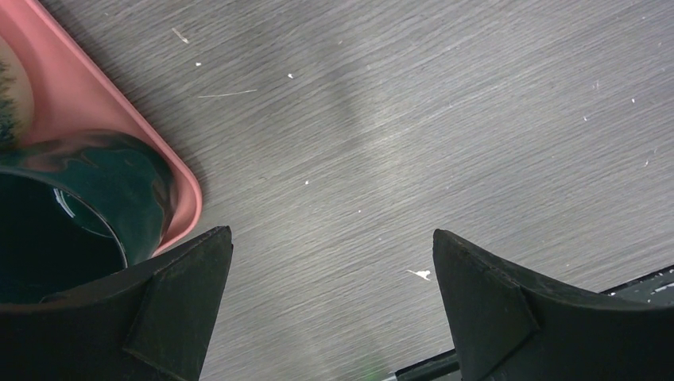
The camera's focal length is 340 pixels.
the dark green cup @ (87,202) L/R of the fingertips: Left.
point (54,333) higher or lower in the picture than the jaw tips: Lower.
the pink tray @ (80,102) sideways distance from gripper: 156 millimetres left.
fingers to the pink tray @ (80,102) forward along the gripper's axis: 95 millimetres.
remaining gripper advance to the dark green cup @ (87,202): 9 millimetres.
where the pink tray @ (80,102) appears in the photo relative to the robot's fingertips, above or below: Above.
